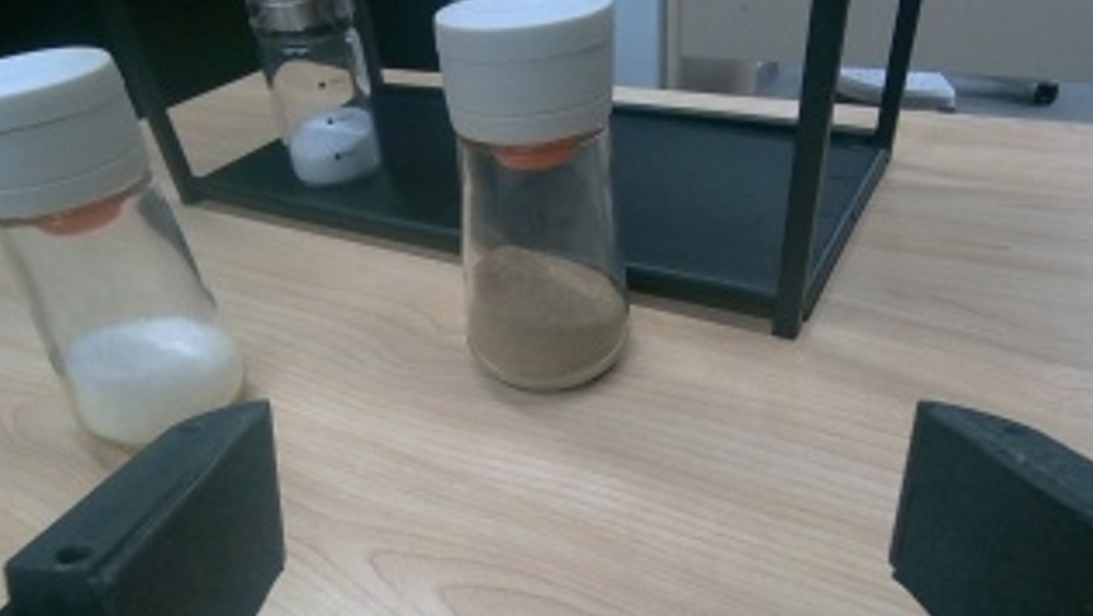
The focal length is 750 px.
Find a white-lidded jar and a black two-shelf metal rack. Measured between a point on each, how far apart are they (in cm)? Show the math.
White-lidded jar: pixel (29, 122), depth ≈ 21.5 cm
Black two-shelf metal rack: pixel (745, 188), depth ≈ 41.5 cm
Offset in the image plane ≈ 26.9 cm
Depth offset = 41.5 - 21.5 = 20.0 cm
Total distance = √(offset in the image plane² + depth offset²) = √(26.9² + 20.0²) = 33.5 cm
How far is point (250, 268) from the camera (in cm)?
42.1
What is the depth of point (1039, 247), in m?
0.361
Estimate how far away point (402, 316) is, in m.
0.365
